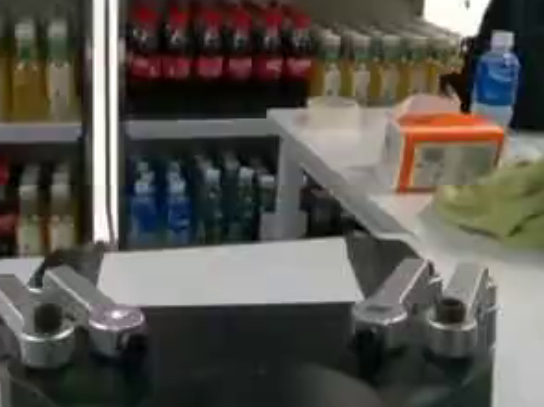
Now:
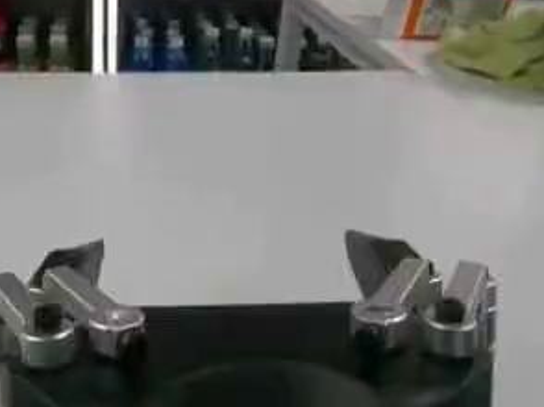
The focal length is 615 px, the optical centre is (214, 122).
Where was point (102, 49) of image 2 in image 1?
[104, 197]
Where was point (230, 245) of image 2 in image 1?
out of view
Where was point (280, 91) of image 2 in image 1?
[274, 267]
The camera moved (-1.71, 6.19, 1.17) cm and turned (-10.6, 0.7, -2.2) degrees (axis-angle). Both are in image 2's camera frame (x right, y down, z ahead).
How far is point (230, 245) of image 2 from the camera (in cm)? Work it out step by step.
Match in image 1: out of view, so can't triangulate
Depth by eye ~ 38.1 cm
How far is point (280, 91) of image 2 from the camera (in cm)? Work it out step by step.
Match in image 1: (274, 267)
Lens distortion: small
Without the rotation = (274, 267) rotated by (10.6, -0.7, 2.2) degrees = (262, 153)
Shift in y = 153 - 91 = 62 px
Pixels from centre = 153 - 122 = 31 px
Depth = (focal length * move down - pixels from centre * move ahead) / shift = (615 * 6.19 - 31 * 1.17) / 62 = (3806.85 - 36.27) / 62 = 3770.58 / 62 = 60.8 cm
